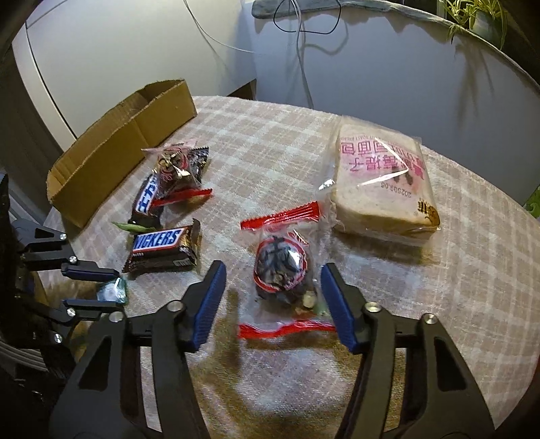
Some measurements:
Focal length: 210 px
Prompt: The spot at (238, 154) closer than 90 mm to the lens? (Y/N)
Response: N

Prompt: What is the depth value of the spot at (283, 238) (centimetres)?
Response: about 12.0 cm

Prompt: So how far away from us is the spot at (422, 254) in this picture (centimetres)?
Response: about 12.8 cm

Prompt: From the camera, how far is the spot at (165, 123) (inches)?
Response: about 9.8 in

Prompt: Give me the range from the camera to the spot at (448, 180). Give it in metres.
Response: about 0.161 m

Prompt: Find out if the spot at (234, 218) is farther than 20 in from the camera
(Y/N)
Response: N

